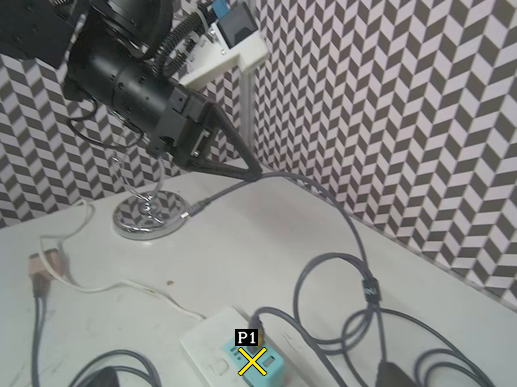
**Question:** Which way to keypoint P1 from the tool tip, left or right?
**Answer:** From the hand's current position, keypoint P1 is to the right.

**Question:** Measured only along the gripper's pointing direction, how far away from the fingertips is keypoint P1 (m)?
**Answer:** The remaining forward travel before the fingers are even with keypoint P1 is 0.127 m.

